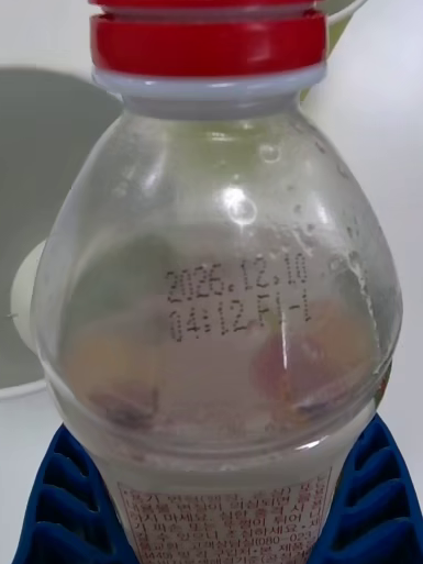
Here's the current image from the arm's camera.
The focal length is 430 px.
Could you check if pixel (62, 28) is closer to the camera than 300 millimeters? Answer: no
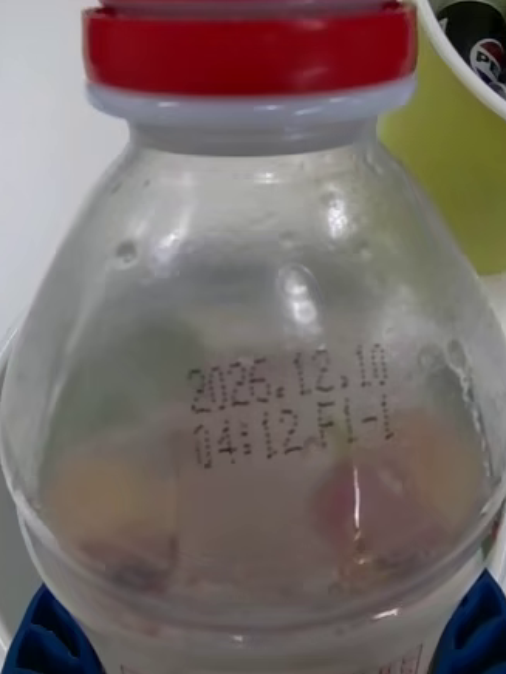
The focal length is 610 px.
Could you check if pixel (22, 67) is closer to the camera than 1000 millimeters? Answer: yes
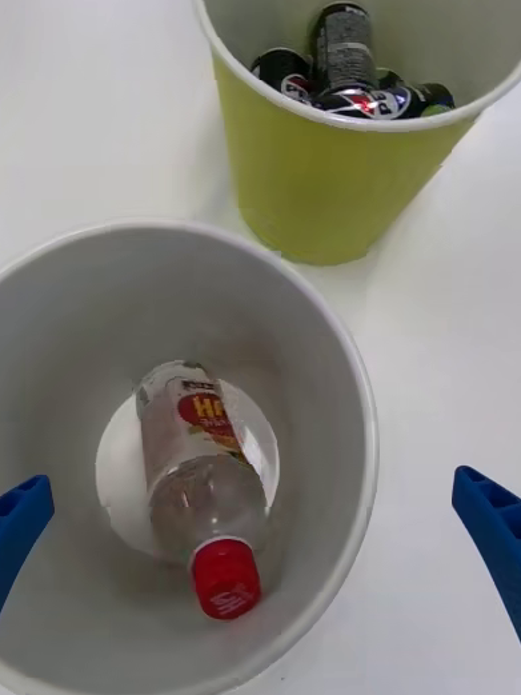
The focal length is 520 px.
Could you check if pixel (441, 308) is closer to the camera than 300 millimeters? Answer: no
